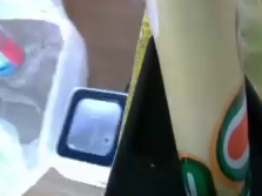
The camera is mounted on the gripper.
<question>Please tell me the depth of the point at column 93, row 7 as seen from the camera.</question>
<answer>65.4 cm</answer>
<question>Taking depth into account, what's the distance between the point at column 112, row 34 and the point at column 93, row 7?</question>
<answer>7.4 cm</answer>
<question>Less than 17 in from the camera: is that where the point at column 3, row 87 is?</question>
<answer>no</answer>
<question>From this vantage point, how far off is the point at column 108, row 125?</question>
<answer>48.0 cm</answer>
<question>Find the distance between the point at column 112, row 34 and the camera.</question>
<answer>61.7 cm</answer>
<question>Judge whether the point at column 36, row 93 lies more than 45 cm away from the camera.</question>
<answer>yes</answer>
